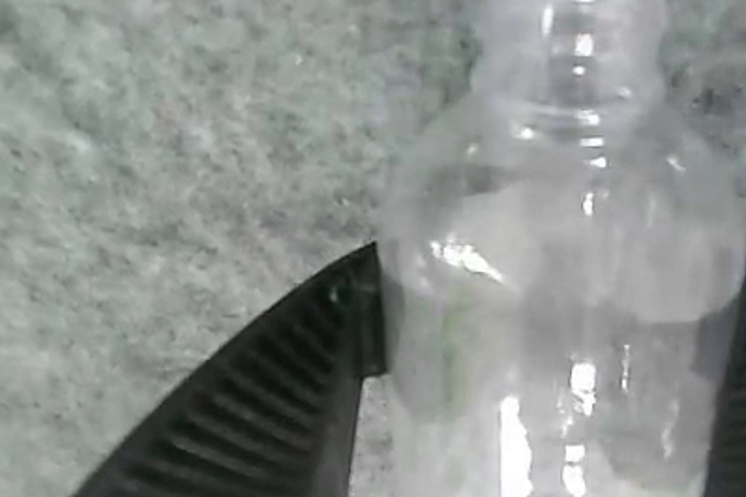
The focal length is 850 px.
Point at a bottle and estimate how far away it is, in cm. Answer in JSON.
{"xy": [565, 252], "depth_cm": 11.4}
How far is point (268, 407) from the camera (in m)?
0.098
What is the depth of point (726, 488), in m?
0.084
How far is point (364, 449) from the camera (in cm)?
14.7
